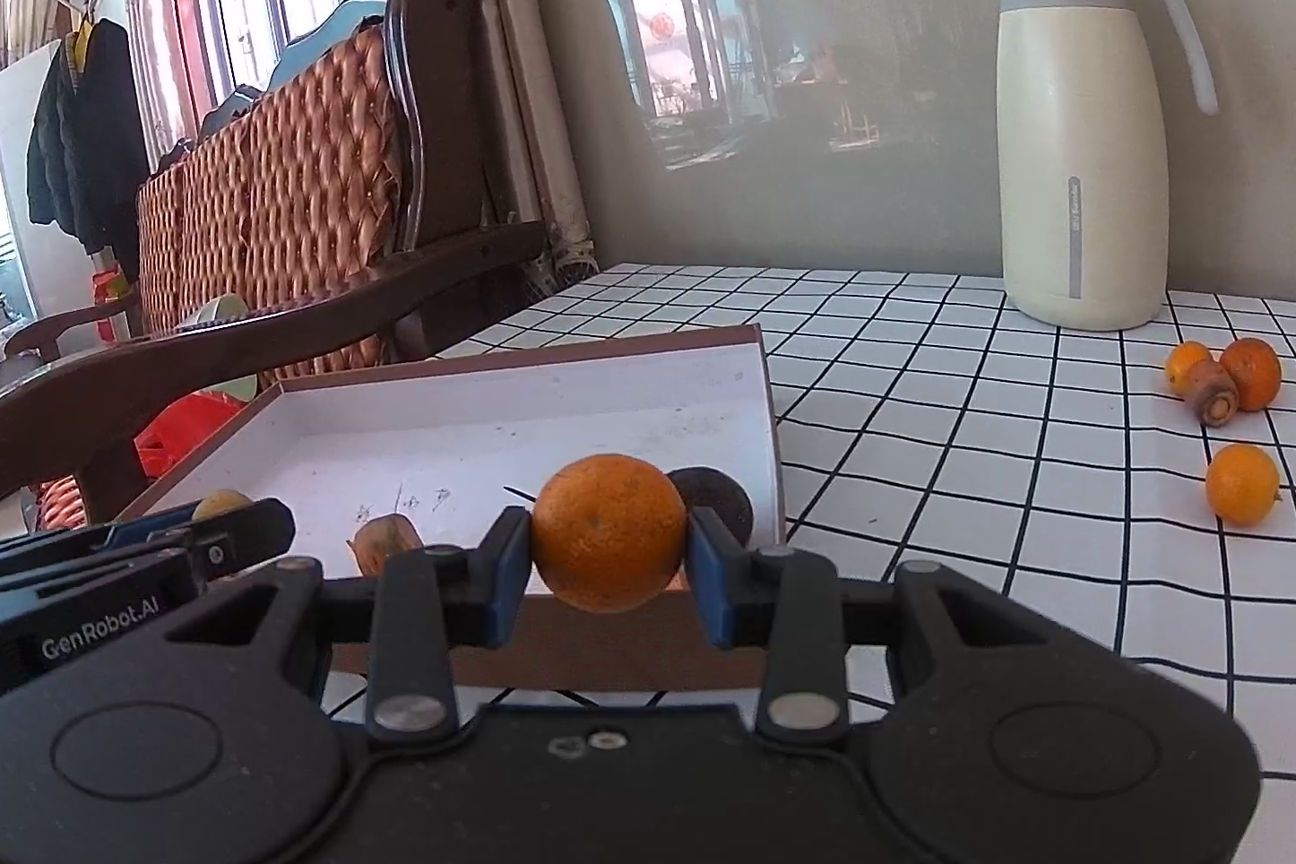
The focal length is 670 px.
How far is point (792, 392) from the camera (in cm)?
38.8
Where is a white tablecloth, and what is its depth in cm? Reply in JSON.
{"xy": [939, 401], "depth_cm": 34.1}
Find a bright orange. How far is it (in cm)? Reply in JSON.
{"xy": [609, 531], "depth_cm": 13.1}
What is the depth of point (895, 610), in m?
0.083
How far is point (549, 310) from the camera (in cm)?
63.9
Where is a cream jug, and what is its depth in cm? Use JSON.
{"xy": [1077, 150], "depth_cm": 33.2}
